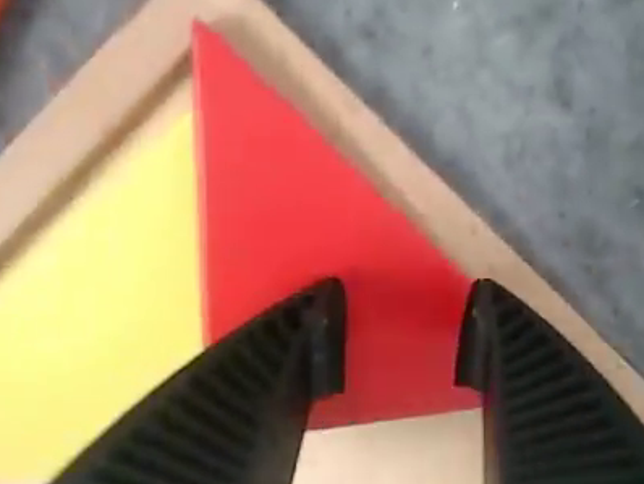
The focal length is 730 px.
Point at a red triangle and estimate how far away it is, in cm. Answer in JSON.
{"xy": [293, 216], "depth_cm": 12.6}
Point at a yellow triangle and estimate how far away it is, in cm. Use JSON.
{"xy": [91, 318], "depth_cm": 12.6}
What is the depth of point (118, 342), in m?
0.127
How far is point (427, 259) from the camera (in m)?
0.131
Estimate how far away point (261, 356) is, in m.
0.106
